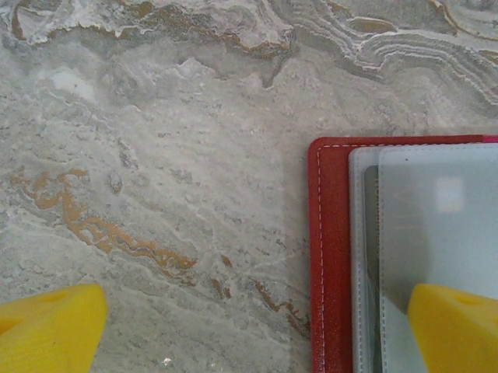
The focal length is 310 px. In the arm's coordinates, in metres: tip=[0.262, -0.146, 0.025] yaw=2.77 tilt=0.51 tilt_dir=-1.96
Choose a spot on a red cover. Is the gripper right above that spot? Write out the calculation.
Red cover: at (327, 256)
Where the gripper would land: (256, 291)
Error right in the picture ≈ 0.023 m
Error up in the picture ≈ 0.012 m
Picture right, in the arm's axes = (cos(yaw), sin(yaw)) = (cos(2.77), sin(2.77)) = (-0.932, 0.363)
Picture up, in the arm's axes = (-sin(yaw), cos(yaw)) = (-0.363, -0.932)
Move = error right × picture right + error up × picture up = 0.023 × (-0.932, 0.363) + 0.012 × (-0.363, -0.932) = (-0.026, -0.003) m
Goal = tip + move = (0.262, -0.146) + (-0.026, -0.003) = (0.236, -0.149) m
Distance to move = √((-0.026)² + (-0.003)²) = 0.026 m
Lined up (within 0.02 m)? 0.026 ≥ 0.02, so no
